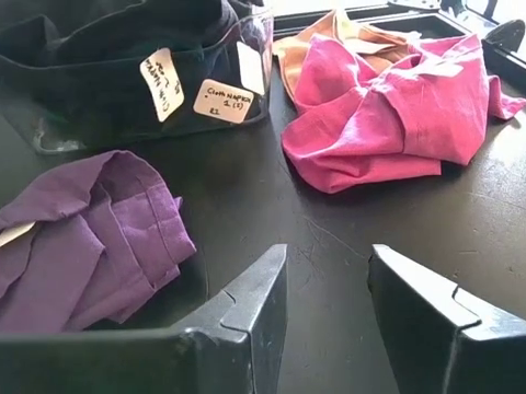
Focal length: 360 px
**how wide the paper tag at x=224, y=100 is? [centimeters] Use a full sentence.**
Measured across, the paper tag at x=224, y=100 comes to 3.1 centimeters.

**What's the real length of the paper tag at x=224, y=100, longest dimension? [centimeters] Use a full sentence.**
Judging from the image, the paper tag at x=224, y=100 is about 5.0 centimeters long.

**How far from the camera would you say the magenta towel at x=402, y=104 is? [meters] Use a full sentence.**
In camera coordinates, the magenta towel at x=402, y=104 has a depth of 0.270 meters.

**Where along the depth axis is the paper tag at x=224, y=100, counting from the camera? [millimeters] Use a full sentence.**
The distance between the lens and the paper tag at x=224, y=100 is 324 millimeters.

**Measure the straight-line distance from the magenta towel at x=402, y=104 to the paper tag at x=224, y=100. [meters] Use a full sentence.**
Between the magenta towel at x=402, y=104 and the paper tag at x=224, y=100, the distance is 0.158 meters.

